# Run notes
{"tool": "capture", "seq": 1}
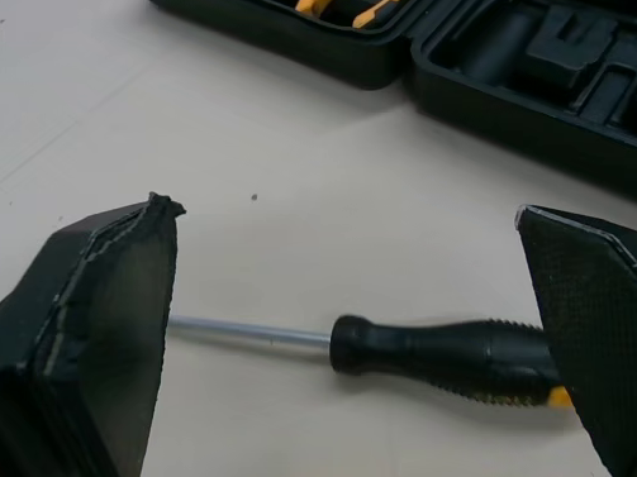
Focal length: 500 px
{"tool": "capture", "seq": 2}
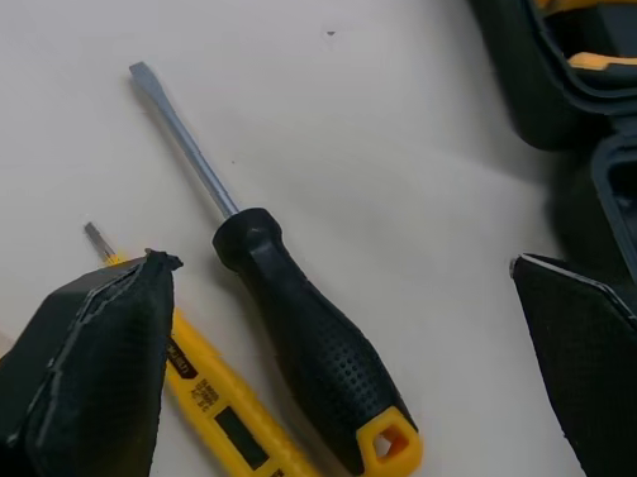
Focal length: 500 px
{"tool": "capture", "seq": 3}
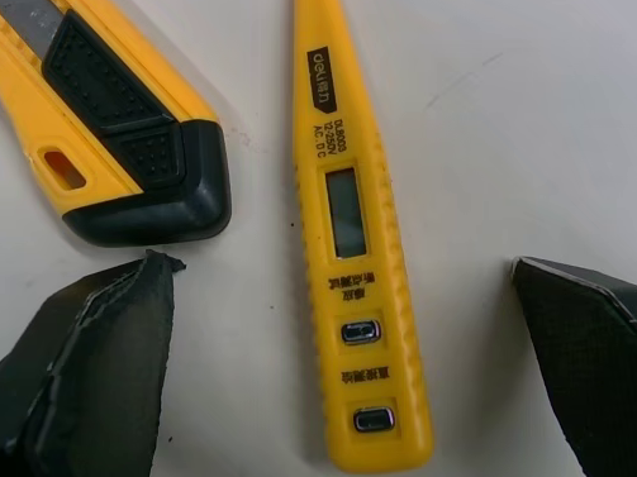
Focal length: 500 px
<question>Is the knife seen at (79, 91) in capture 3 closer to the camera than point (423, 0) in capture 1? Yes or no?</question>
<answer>yes</answer>
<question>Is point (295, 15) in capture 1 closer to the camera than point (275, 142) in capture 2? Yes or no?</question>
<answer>no</answer>
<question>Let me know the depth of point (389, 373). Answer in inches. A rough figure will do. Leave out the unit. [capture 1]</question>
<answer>7</answer>
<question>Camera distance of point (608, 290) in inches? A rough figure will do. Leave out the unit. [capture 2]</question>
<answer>3</answer>
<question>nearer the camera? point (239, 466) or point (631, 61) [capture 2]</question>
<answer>point (239, 466)</answer>
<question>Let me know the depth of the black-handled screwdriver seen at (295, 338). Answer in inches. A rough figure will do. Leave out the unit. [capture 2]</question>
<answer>6</answer>
